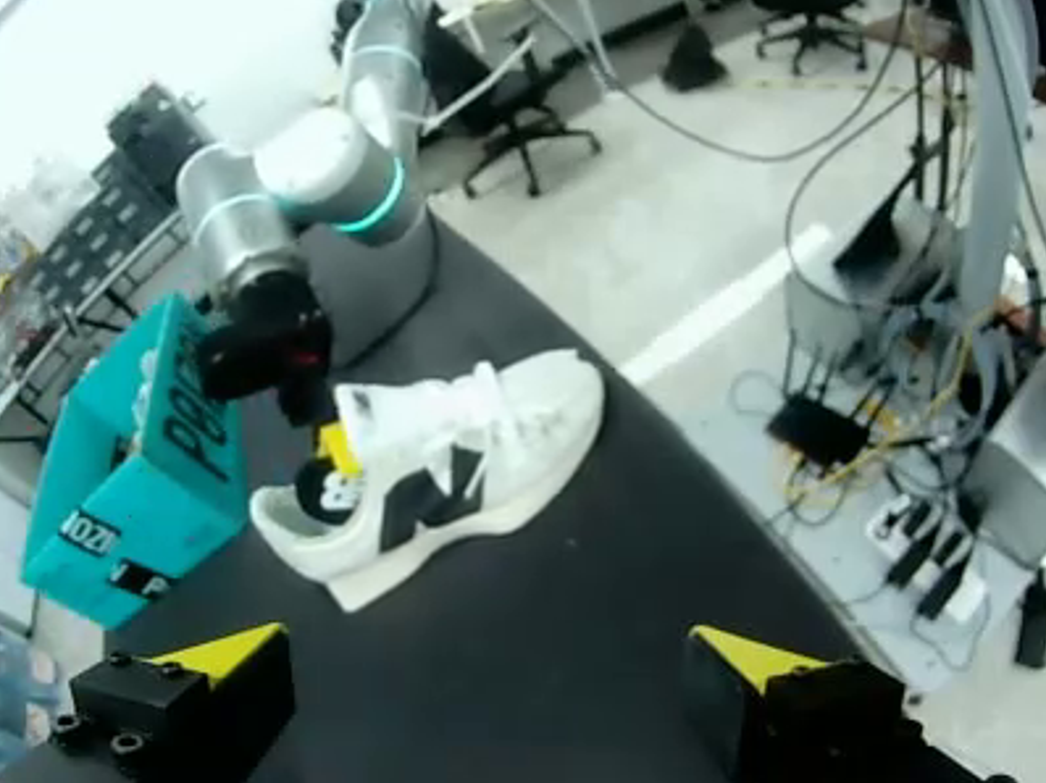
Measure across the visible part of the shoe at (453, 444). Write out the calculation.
Actual size ~ 28.2 cm
Opposite edges: (267, 538), (596, 373)
Size in pixels = sqrt((596 - 267)**2 + (538 - 373)**2) = 368 px
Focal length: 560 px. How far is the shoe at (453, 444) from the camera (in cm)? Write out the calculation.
Depth = focal length * actual size / size in pixels = 560 * 28.2 / 368 = 42.9 cm
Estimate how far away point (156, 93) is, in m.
2.02
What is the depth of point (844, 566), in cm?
82.5
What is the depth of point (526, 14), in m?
2.59
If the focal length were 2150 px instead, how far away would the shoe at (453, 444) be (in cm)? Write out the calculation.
Depth = focal length * actual size / size in pixels = 2150 * 28.2 / 368 = 164.8 cm
